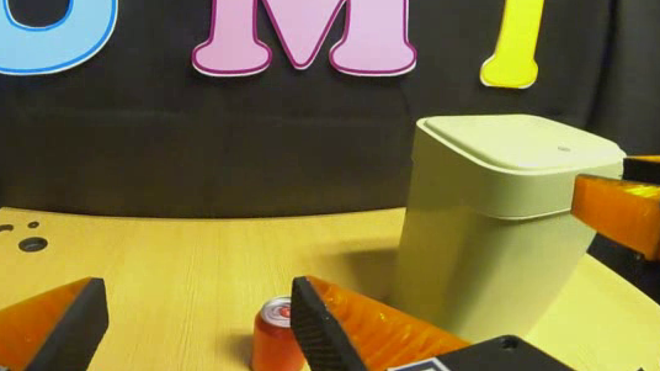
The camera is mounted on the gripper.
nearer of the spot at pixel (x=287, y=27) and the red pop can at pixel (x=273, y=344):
The red pop can at pixel (x=273, y=344).
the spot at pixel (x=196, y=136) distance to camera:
0.580 m.
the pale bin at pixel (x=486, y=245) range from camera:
0.339 m.
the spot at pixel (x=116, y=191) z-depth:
0.595 m.
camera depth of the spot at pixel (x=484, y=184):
0.324 m.
